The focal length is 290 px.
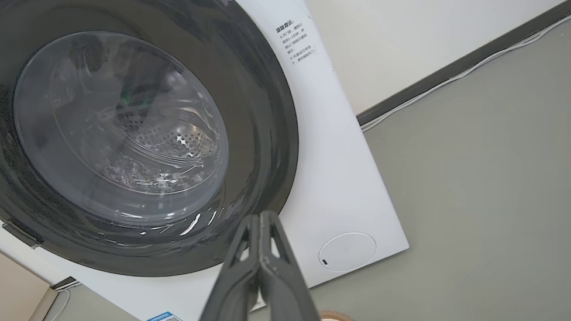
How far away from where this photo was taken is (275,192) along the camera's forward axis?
45.6cm

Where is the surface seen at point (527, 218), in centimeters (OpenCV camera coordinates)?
(41.1, 9.9, 51.0)

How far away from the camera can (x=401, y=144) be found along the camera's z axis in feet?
2.821

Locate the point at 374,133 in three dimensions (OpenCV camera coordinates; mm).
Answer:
(285, -83, 978)

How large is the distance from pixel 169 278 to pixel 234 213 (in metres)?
0.199

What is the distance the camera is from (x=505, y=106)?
750 millimetres

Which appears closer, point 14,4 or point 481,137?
point 14,4

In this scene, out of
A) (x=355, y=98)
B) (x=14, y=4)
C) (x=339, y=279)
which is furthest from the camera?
(x=355, y=98)

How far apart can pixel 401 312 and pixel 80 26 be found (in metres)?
0.631

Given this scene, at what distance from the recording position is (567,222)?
0.470 metres

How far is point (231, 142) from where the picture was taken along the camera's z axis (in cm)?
41.5

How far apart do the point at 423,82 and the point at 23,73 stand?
106.6 centimetres

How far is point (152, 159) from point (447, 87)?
90.1 centimetres

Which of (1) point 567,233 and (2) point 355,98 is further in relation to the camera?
(2) point 355,98

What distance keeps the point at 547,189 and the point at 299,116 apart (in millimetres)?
470

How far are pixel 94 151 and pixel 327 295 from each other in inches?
20.47

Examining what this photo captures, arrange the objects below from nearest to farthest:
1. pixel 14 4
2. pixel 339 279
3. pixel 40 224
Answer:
pixel 14 4 → pixel 40 224 → pixel 339 279

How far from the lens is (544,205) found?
0.512 meters

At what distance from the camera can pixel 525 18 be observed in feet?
3.231

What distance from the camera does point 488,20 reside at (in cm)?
97.8

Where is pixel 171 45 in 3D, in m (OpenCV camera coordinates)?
(-0.136, -0.136, 0.349)

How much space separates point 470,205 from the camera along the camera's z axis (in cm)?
58.8

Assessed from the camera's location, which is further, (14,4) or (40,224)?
(40,224)
